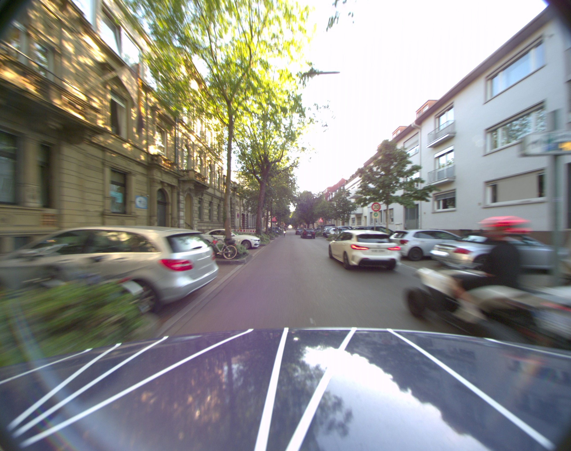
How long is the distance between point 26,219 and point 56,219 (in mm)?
832

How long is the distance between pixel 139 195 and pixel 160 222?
2.68 metres

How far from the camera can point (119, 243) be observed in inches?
139

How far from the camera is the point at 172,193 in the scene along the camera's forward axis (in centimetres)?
1421

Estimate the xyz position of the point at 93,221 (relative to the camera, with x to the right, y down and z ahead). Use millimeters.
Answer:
(-8414, -260, 8740)

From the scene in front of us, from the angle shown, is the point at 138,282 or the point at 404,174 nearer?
the point at 138,282

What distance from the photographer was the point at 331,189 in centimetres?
6540

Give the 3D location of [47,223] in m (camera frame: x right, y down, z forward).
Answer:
(-8.33, -0.14, 6.97)

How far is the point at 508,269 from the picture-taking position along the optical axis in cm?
217

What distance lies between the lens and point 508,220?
1040 cm

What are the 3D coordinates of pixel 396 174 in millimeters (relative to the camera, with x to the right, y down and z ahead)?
(5812, -2844, 10645)

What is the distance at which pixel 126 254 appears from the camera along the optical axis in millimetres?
3379

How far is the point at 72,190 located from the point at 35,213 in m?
1.47

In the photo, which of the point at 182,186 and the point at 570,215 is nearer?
the point at 570,215

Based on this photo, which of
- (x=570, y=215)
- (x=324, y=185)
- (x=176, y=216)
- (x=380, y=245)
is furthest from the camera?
(x=324, y=185)

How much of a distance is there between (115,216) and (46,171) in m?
2.86

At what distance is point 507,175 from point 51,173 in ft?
66.3

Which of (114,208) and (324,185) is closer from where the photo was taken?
(114,208)

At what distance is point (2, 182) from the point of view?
6.39 m

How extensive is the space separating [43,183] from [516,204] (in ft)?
67.9

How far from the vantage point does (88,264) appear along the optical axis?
3.38 metres

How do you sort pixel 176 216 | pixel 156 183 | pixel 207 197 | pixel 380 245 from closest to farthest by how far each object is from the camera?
1. pixel 380 245
2. pixel 156 183
3. pixel 176 216
4. pixel 207 197

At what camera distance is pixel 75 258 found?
3347mm
